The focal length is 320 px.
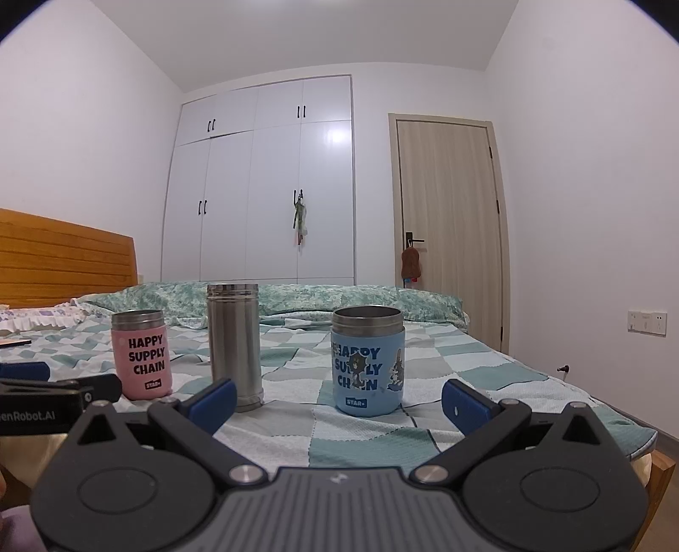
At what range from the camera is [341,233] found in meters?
2.382

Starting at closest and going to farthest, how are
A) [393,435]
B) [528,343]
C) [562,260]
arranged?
[393,435] < [562,260] < [528,343]

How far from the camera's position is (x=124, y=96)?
1675mm

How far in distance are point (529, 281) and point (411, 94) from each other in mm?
1896

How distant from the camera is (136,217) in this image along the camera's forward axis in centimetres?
214.4

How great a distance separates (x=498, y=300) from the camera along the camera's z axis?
2.292 metres

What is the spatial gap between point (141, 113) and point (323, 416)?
2989mm

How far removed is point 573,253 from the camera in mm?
1430

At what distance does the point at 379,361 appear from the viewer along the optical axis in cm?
31.6

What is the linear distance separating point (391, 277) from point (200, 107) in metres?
2.536

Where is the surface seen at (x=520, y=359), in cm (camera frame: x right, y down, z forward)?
(136.3, 40.2, 212.3)

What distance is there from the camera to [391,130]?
7.632ft

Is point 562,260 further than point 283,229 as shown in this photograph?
No

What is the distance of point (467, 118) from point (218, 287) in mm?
2813

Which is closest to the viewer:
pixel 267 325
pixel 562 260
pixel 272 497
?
pixel 272 497

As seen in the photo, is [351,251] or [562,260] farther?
[351,251]

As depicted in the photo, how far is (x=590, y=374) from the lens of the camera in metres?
1.257

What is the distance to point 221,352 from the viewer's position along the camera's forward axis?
0.340m

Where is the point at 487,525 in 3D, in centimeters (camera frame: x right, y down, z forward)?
(2.4, 3.6, 3.9)

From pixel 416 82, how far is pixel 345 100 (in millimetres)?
702

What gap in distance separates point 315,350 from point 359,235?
1786 mm

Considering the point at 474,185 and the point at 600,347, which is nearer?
the point at 600,347

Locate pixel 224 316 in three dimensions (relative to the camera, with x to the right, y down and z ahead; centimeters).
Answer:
(-13.2, 1.1, 33.7)
